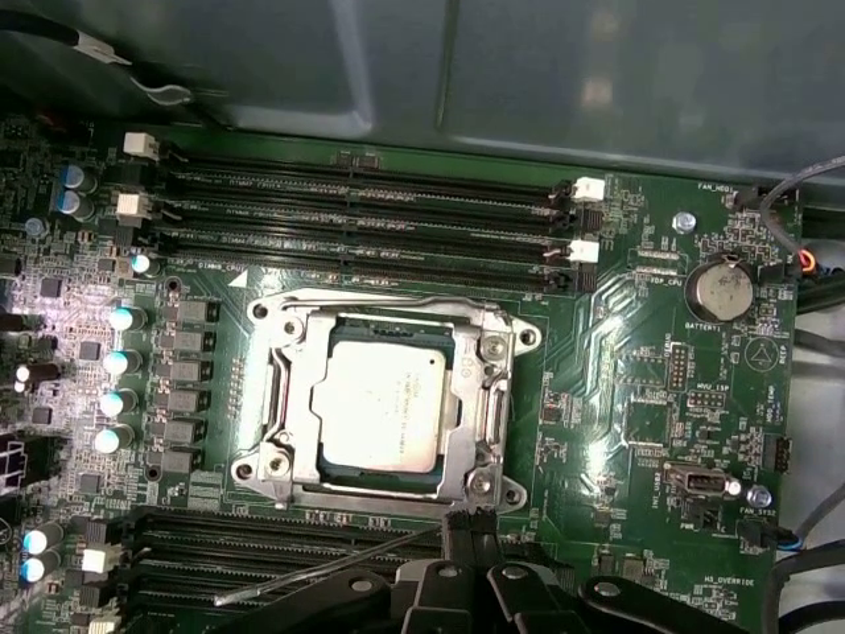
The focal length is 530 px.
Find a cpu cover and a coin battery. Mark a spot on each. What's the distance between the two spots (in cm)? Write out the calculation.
Cpu cover: at (491, 398), depth ≈ 17.7 cm
Coin battery: at (725, 289), depth ≈ 17.9 cm
Difference in the image plane ≈ 8.9 cm
Depth difference = 17.9 - 17.7 = 0.2 cm
Total distance = √(difference in the image plane² + depth difference²) = √(8.9² + 0.2²) = 8.9 cm
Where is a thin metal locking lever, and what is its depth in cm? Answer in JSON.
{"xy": [288, 579], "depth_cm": 17.6}
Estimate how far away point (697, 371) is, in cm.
18.5
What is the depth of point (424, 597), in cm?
9.4
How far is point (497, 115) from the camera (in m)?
0.157
